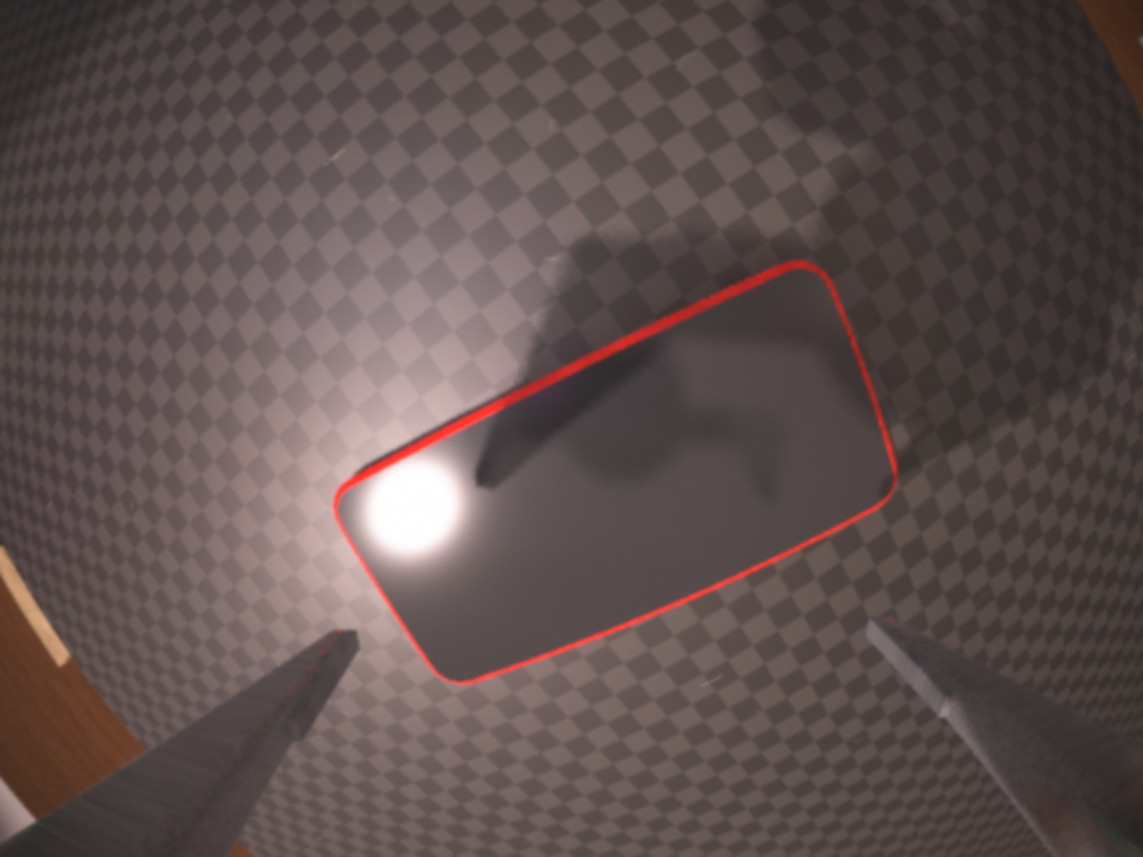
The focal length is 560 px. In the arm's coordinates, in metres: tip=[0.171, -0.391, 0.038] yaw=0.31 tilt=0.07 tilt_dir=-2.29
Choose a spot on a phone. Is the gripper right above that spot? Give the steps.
Phone: at (628, 479)
Going straight down, the gripper lands at: (618, 548)
Offset right in the picture ~ 0.002 m
Offset up in the picture ~ 0.018 m
Picture right, in the arm's axes = (cos(yaw), sin(yaw)) = (cos(0.31), sin(0.31)) = (0.952, 0.305)
Picture up, in the arm's axes = (-sin(yaw), cos(yaw)) = (-0.305, 0.952)
Move = offset right * picture right + offset up * picture up = 0.002 * (0.952, 0.305) + 0.018 * (-0.305, 0.952) = (-0.004, 0.018) m
Target = tip + move = (0.171, -0.391) + (-0.004, 0.018) = (0.167, -0.373) m
Length of the move = sqrt((-0.004)**2 + 0.018**2) = 0.018 m
Lined up (within 0.02 m)? 0.018 < 0.02, so yes
